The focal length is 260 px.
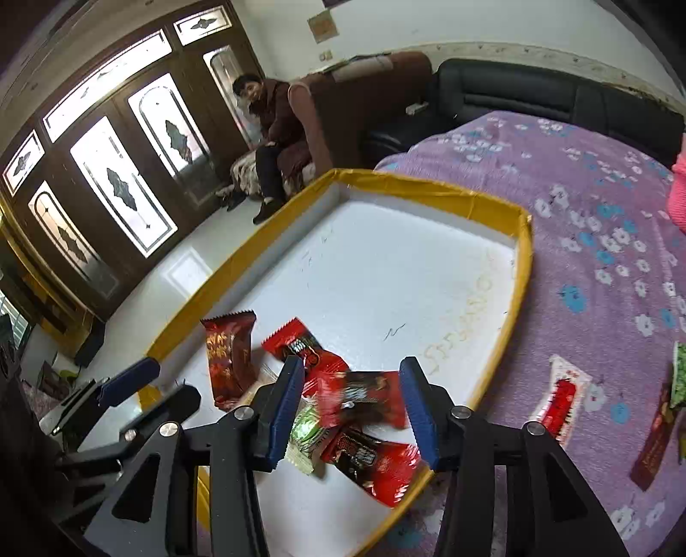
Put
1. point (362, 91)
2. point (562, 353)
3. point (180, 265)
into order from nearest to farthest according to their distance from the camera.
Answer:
point (562, 353)
point (362, 91)
point (180, 265)

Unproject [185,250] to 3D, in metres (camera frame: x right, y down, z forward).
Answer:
(-1.653, -0.446, 2.248)

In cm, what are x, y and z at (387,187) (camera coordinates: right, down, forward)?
(3.9, -11.2, 25.8)

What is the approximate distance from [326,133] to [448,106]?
0.72m

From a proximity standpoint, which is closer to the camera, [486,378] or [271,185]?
[486,378]

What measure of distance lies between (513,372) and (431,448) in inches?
4.51

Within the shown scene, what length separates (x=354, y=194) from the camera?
0.951 ft

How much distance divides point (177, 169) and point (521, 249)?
9.827 ft

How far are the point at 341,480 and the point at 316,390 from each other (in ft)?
0.20

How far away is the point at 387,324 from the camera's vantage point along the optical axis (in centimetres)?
19.1

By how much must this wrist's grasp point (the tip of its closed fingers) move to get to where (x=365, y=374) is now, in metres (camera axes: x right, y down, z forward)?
(0.008, 0.012, 0.026)

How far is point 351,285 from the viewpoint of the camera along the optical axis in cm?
22.3

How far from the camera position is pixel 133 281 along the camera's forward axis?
2168 mm

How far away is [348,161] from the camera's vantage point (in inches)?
48.92

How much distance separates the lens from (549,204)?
8.18 inches

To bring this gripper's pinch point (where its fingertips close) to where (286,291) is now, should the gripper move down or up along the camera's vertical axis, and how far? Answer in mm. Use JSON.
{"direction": "up", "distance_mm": 40}

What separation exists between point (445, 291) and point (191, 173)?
2.98 meters

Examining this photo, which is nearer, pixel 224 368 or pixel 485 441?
pixel 485 441

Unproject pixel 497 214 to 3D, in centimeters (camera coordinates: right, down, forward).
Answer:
(12.7, -6.9, 19.4)

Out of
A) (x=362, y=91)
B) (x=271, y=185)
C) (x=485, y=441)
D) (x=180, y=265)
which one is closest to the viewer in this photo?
(x=485, y=441)

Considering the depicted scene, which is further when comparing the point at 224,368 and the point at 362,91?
the point at 362,91

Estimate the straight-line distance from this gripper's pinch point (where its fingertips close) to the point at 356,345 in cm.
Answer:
5.9

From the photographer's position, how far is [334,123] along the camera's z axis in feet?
3.47

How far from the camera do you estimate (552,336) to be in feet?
0.49

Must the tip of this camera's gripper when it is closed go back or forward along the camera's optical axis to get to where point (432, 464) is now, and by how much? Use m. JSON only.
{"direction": "back", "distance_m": 0.065}

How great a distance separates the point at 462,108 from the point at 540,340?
1.47 metres

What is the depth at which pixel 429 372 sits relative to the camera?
161 mm
